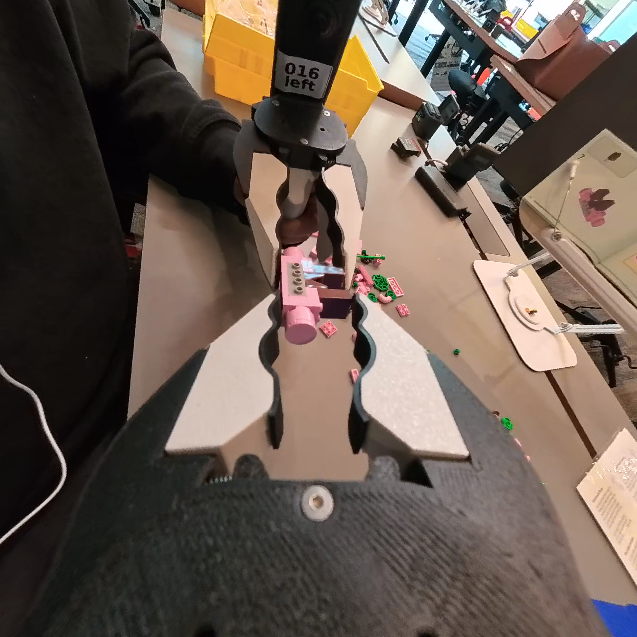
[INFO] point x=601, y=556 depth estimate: 0.32 meters
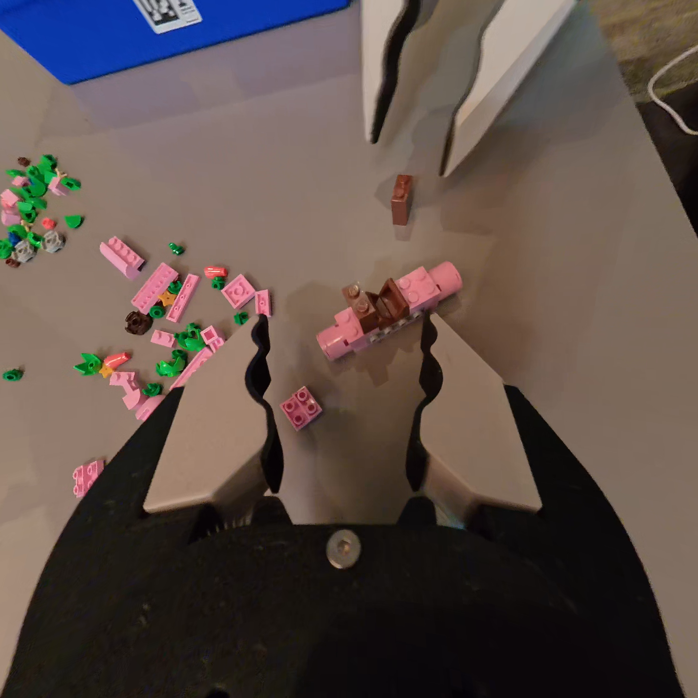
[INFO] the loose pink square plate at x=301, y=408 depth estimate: 0.15 meters
